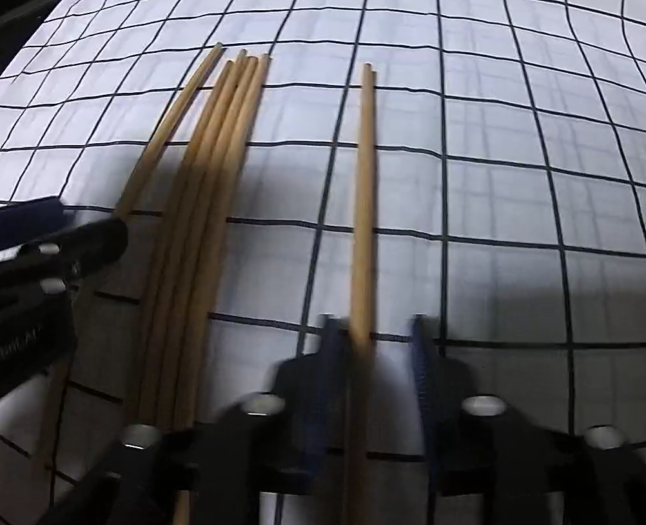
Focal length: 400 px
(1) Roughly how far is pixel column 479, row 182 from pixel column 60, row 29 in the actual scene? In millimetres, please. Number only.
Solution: 367
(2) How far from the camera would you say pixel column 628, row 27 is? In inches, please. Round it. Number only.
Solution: 7
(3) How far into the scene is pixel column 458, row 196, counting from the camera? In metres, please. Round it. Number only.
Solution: 0.15
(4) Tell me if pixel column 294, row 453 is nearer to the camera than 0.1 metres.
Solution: yep
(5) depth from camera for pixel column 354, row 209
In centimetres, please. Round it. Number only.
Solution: 15
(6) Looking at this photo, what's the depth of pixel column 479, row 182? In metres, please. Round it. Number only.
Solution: 0.15
